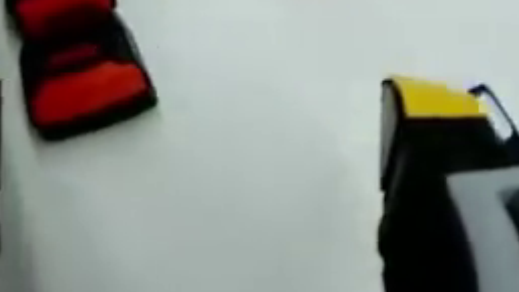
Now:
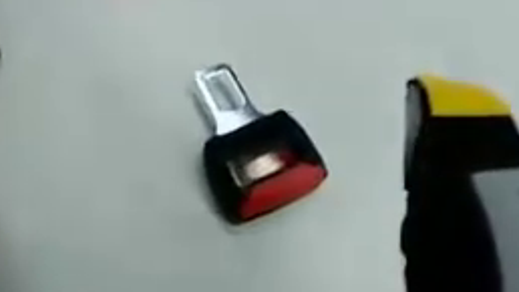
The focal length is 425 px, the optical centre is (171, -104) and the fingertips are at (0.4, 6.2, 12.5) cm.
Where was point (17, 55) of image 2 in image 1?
[185, 98]
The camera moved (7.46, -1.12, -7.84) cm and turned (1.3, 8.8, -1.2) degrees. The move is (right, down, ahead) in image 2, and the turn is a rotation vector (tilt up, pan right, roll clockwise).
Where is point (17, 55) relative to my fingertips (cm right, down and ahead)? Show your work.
Match in image 1: (185, 98)
Lens distortion: too large to triangulate
Depth ~ 23.6 cm
Right of the camera ~ -9.5 cm
Down from the camera ~ 9.8 cm
From the fingertips = (right, down, depth) - fingertips = (-9.5, 9.8, 23.6) - (0.4, 6.2, 12.5) = (-9.9, 3.6, 11.1) cm
If I closed now, would that point be between the fingertips? no
